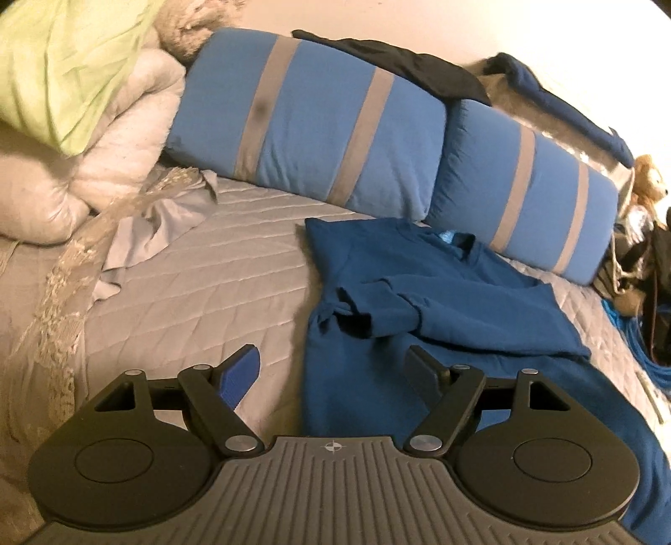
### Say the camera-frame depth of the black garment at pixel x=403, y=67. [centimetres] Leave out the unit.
50.9

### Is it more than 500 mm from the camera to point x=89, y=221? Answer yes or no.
no

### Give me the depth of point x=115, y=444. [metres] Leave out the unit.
0.051

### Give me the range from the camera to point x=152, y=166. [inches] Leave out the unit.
16.5

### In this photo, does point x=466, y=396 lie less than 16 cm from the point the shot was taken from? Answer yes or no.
yes

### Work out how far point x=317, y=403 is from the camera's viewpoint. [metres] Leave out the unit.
0.233

